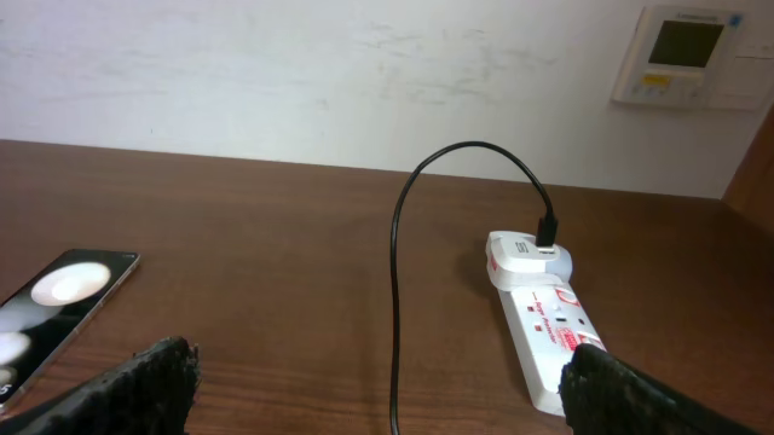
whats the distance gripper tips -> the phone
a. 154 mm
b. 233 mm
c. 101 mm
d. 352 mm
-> d
